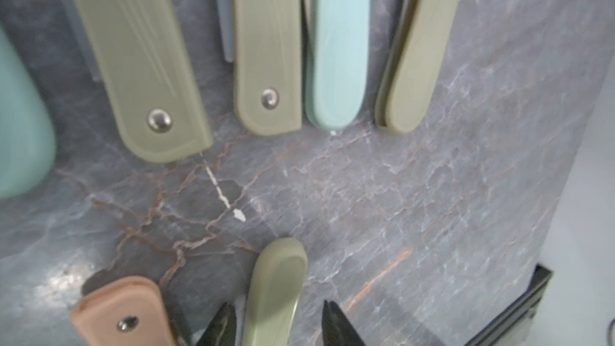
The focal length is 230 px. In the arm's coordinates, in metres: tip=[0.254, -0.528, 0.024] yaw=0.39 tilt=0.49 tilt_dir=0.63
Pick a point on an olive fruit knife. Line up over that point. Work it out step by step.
Olive fruit knife: pixel (272, 286)
Where the gripper would land: (272, 303)
Error right in the image ≈ 0.000 m
Error up in the image ≈ 0.010 m
Image right, in the arm's axes = (cos(yaw), sin(yaw)) = (cos(0.39), sin(0.39)) = (0.925, 0.380)
Image up, in the arm's axes = (-sin(yaw), cos(yaw)) = (-0.380, 0.925)
Move = error right · image right + error up · image up = 0.000 · (0.925, 0.380) + 0.010 · (-0.380, 0.925) = (-0.004, 0.009) m
New position = tip + move = (0.254, -0.528) + (-0.004, 0.009) = (0.250, -0.519) m
Distance to move = √((-0.004)² + 0.009²) = 0.010 m
Lined up already (within 0.02 m)? 0.010 < 0.02, so yes
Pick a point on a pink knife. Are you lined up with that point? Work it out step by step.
Pink knife: pixel (126, 329)
Where the gripper would land: (272, 303)
Error right in the image ≈ -0.051 m
Error up in the image ≈ 0.013 m (measured parallel to the ground, though from here the point appears below the landing spot)
Image right, in the arm's axes = (cos(yaw), sin(yaw)) = (cos(0.39), sin(0.39)) = (0.925, 0.380)
Image up, in the arm's axes = (-sin(yaw), cos(yaw)) = (-0.380, 0.925)
Move = error right · image right + error up · image up = -0.051 · (0.925, 0.380) + 0.013 · (-0.380, 0.925) = (-0.052, -0.007) m
New position = tip + move = (0.254, -0.528) + (-0.052, -0.007) = (0.202, -0.535) m
Distance to move = √((-0.052)² + (-0.007)²) = 0.052 m
Lined up (within 0.02 m)? 0.052 ≥ 0.02, so no
